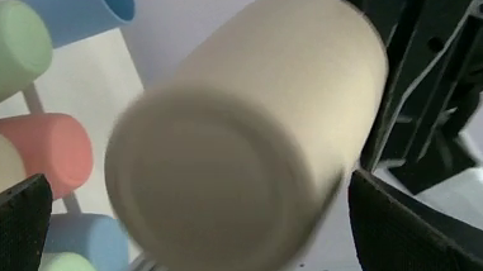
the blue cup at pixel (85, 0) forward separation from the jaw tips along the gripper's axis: 12.7 inches.
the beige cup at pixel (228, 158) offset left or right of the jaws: Right: 0.3 inches.
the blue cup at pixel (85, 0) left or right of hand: Left.
